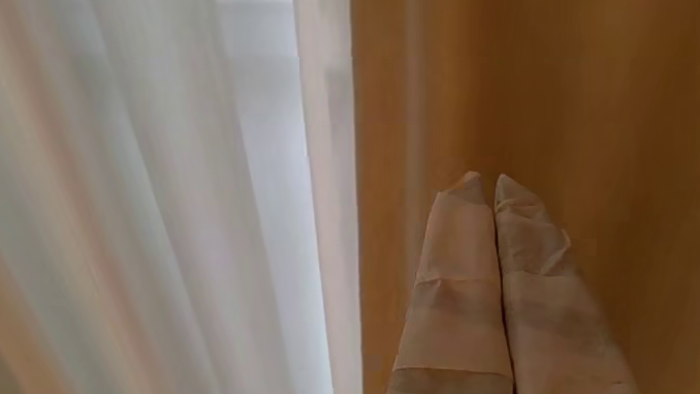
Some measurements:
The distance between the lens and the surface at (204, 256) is 27.0in.
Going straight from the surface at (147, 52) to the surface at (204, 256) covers 8.3in.
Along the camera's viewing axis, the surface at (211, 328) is 29.1in out.
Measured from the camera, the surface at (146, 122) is 23.7in away.
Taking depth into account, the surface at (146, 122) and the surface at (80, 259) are 6.7in apart.
